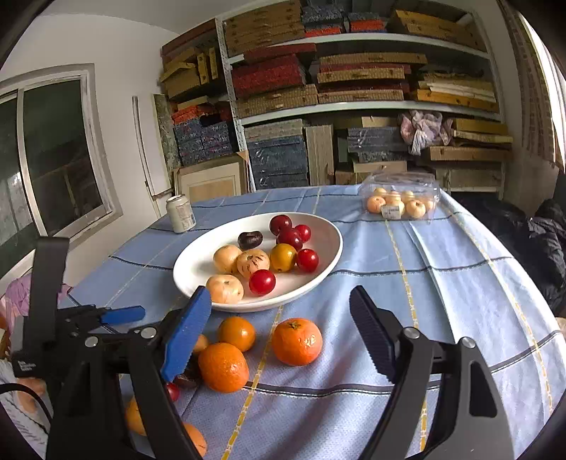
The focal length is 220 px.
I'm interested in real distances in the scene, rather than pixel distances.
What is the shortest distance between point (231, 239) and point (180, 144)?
1.54 metres

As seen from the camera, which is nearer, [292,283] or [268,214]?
[292,283]

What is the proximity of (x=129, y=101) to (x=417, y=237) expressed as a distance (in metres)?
1.81

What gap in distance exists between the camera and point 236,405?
0.468 ft

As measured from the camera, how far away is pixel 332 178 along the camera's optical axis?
135.2 cm

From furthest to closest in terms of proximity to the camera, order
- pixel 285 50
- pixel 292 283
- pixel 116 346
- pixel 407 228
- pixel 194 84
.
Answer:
pixel 194 84 → pixel 285 50 → pixel 407 228 → pixel 292 283 → pixel 116 346

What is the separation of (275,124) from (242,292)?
4.207ft

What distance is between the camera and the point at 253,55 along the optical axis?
934 millimetres

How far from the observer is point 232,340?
182 millimetres

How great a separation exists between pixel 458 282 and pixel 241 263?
29.6cm

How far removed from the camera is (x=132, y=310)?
0.664 ft

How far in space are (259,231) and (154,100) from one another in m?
1.63

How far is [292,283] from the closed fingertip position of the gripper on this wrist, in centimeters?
14.7

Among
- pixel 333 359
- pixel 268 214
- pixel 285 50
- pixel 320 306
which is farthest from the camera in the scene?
pixel 285 50

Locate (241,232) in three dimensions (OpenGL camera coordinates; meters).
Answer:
(-0.075, 0.001, -0.418)

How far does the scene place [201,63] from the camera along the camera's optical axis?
1192 millimetres

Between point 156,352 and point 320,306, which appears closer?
point 156,352

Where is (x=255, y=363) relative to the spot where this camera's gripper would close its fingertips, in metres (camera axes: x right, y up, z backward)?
(-0.024, -0.091, -0.054)

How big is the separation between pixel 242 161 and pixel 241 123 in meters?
0.27

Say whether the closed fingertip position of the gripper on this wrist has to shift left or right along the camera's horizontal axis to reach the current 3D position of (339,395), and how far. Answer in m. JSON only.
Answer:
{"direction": "right", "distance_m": 0.046}

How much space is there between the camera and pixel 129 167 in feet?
3.94

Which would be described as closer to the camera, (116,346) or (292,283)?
(116,346)

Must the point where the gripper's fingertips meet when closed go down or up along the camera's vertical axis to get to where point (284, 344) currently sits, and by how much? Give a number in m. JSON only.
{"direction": "down", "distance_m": 0.058}

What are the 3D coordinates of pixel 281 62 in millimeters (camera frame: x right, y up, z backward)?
(8, 970, -961)

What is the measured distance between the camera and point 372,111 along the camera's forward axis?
1.14 meters

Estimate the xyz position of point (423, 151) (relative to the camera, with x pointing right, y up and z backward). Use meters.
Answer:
(0.843, 0.478, -1.008)

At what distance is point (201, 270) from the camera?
329mm
